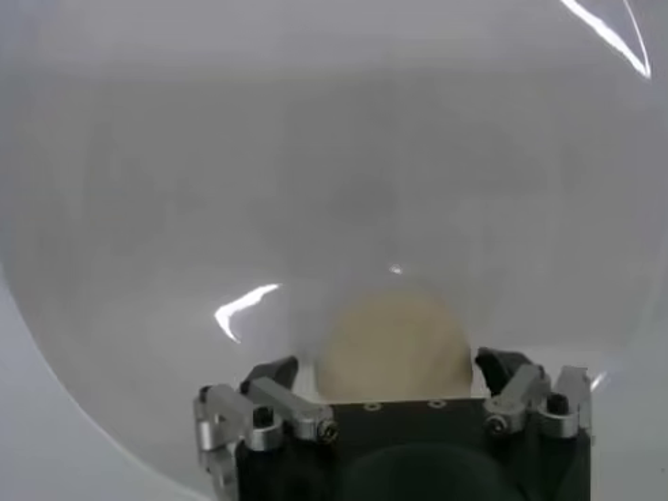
Measured from the camera, point column 14, row 466 is 22.0 cm away.
Point column 67, row 146 has a depth from the camera of 20.2 cm.
Seen from the camera, point column 304, row 48 lies at a depth of 21.3 cm.
Point column 573, row 311 has a depth from the camera of 22.8 cm.
From the lens, point column 514, row 278 is about 22.7 cm away.
